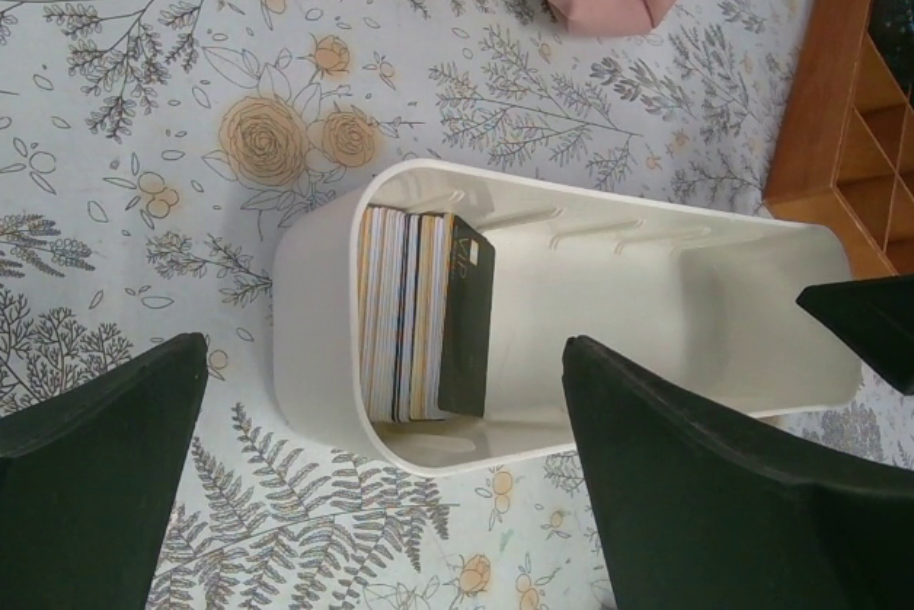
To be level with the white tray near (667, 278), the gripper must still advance 16.9 centimetres.
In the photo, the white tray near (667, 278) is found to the right of the gripper.
